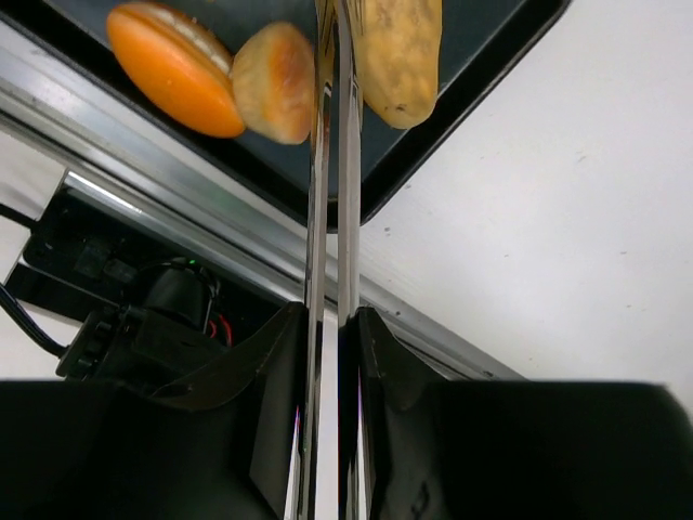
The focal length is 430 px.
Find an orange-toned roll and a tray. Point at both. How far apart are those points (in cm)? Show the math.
Orange-toned roll: pixel (173, 70), depth ≈ 21.4 cm
Tray: pixel (460, 114), depth ≈ 27.7 cm
Gap in the image plane ≈ 16.2 cm
Depth gap = 27.7 − 21.4 = 6.3 cm
Straight-line distance = √(gap in the image plane² + depth gap²) = √(16.2² + 6.3²) = 17.4 cm
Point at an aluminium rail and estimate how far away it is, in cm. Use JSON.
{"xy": [195, 217], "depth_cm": 32.6}
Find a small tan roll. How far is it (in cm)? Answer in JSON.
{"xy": [276, 81], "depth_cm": 21.4}
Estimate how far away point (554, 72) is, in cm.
29.3
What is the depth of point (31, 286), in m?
0.320
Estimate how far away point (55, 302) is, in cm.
33.1
